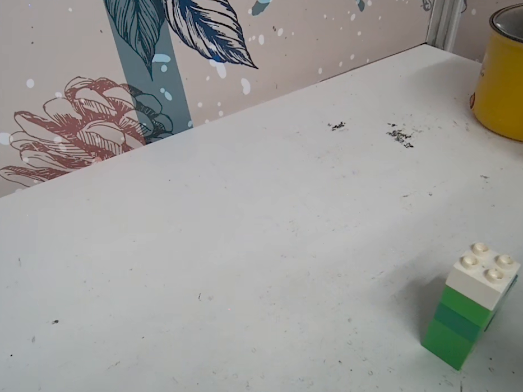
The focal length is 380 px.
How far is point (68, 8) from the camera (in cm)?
50.2
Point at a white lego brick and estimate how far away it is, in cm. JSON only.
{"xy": [484, 271], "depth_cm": 25.4}
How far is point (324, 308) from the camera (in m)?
0.36
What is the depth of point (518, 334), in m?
0.32
